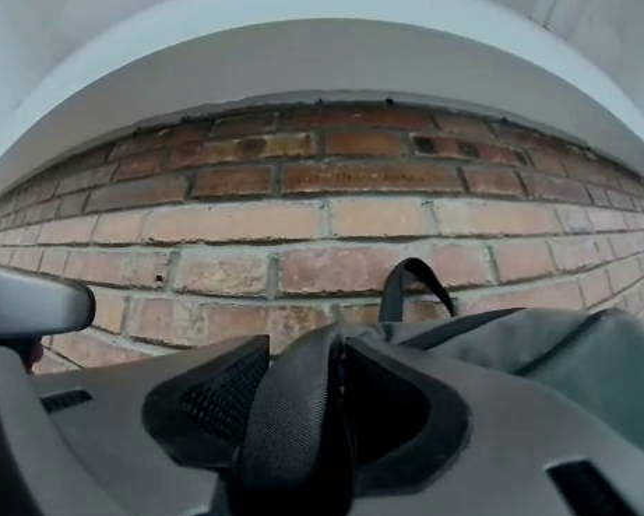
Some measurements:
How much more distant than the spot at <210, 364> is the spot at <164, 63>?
8.9 centimeters.
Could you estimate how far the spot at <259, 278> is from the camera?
About 20.5 centimeters from the camera.
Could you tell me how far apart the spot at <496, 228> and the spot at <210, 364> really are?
Roughly 30.9 centimeters.
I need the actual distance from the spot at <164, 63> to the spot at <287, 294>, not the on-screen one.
Just about 31.7 centimeters.
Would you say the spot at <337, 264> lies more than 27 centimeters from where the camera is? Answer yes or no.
no
